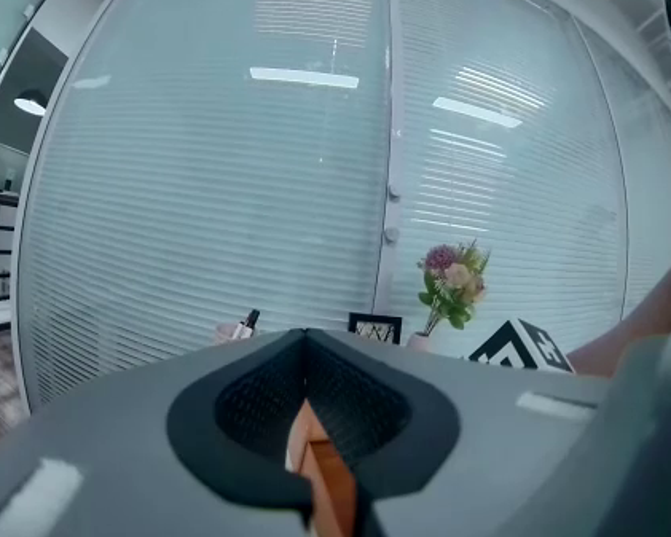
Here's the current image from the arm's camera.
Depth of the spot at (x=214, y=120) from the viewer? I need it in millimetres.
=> The z-distance from the camera to the spot at (x=214, y=120) is 463 millimetres.
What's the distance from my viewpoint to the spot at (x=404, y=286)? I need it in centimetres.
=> In this image, the depth of the spot at (x=404, y=286) is roughly 55.1 centimetres.
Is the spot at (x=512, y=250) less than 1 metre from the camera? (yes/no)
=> Yes
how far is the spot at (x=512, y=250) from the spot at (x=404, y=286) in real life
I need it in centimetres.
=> The 3D distance between the spot at (x=404, y=286) and the spot at (x=512, y=250) comes to 33.7 centimetres.
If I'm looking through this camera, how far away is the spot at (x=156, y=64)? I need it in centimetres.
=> The spot at (x=156, y=64) sits 41.4 centimetres from the camera.
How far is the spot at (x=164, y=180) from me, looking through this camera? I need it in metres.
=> From the lens, the spot at (x=164, y=180) is about 0.467 metres away.
